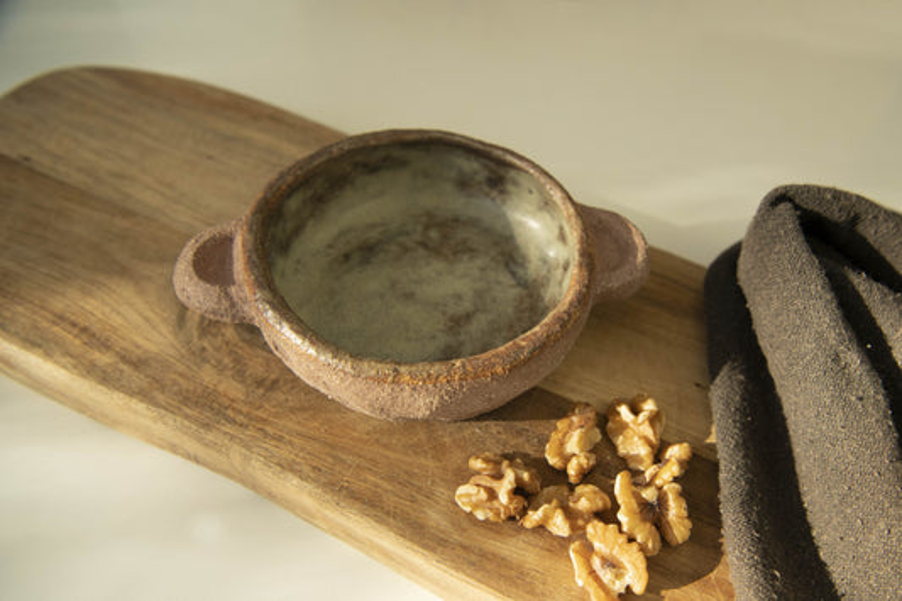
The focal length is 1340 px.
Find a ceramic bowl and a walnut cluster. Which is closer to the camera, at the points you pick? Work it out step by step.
Ceramic bowl: pixel (413, 273), depth ≈ 50.6 cm
Walnut cluster: pixel (496, 488), depth ≈ 43.5 cm
Compare the depths: 43.5 < 50.6
Answer: walnut cluster
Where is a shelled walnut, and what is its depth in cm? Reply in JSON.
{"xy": [566, 508], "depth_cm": 43.5}
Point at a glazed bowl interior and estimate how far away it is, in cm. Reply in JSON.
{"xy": [418, 251], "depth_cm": 51.0}
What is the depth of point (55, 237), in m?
0.510
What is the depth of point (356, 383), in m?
0.415
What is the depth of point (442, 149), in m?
0.490
